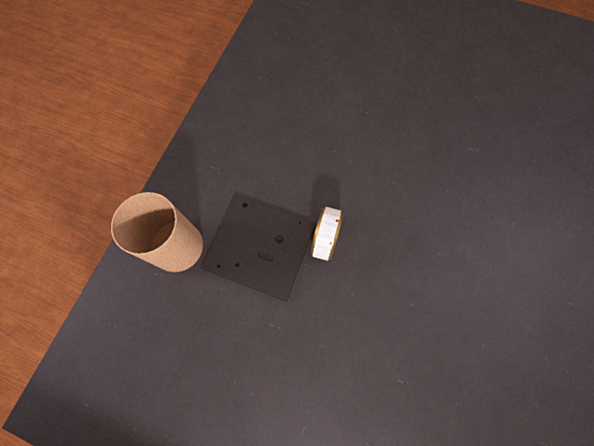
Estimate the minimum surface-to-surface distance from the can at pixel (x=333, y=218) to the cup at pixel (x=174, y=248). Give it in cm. 19.1 cm
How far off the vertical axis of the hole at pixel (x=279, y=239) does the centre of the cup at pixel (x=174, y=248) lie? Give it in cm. 18.3 cm
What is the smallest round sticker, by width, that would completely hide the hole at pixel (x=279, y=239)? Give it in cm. 1.5 cm
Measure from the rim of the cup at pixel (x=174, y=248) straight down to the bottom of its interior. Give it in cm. 13.3 cm
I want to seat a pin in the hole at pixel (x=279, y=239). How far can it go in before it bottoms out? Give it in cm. 0.7 cm
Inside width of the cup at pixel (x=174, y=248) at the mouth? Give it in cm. 8.9 cm
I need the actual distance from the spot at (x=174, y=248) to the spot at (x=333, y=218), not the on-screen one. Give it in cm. 24.4 cm
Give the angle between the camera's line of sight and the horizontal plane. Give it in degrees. 72 deg
